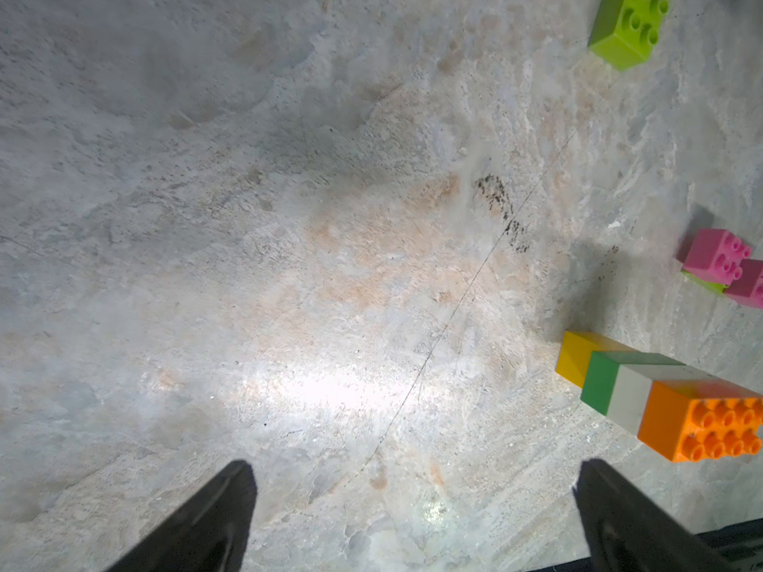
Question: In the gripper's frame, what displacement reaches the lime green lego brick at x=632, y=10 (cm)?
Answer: right by 12.5 cm; up by 13.5 cm; forward by 17.5 cm

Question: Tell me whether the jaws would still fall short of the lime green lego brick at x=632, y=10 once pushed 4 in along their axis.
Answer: yes

